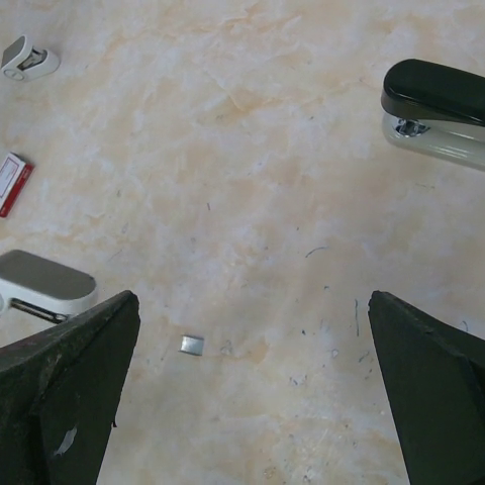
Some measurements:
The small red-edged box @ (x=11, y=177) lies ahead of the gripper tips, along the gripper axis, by 261 millimetres.
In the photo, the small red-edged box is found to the left of the gripper.
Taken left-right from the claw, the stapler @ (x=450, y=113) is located 107 millimetres right.
